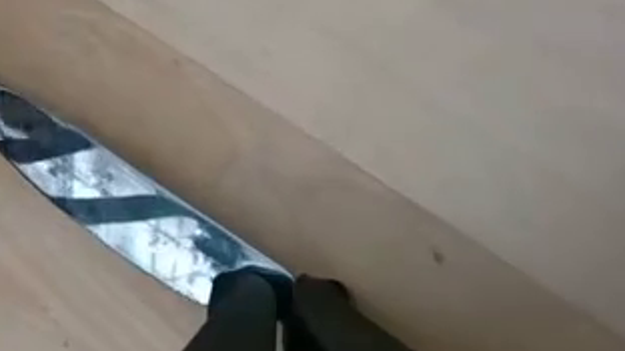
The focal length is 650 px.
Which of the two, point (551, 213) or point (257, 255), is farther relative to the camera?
point (257, 255)

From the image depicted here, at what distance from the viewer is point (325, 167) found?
10.9 cm

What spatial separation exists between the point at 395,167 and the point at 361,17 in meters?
0.03

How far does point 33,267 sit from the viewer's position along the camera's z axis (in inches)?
5.83

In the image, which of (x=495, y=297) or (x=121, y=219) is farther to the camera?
(x=121, y=219)

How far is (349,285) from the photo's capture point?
4.16 inches

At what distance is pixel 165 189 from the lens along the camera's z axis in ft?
0.41

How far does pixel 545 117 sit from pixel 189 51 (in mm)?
67

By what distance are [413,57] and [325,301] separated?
40 millimetres

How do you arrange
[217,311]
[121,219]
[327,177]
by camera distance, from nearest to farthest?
[217,311] → [327,177] → [121,219]

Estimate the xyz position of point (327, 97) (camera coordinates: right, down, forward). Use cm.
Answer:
(0.2, -1.3, 11.0)

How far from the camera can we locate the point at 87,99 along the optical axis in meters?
0.14

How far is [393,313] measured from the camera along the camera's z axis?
0.10 meters

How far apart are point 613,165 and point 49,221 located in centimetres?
11.6

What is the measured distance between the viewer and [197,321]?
0.398 ft

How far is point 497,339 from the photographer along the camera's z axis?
94mm

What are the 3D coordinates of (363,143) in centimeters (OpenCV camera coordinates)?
(0.8, -0.5, 10.6)

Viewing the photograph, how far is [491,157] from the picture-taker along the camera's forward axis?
0.10 meters

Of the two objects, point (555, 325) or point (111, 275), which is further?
point (111, 275)

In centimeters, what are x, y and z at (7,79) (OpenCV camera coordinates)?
(-7.9, -2.5, 15.8)

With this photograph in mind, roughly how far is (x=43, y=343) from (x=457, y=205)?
0.336 ft

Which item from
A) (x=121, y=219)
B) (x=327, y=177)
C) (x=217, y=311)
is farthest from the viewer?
(x=121, y=219)
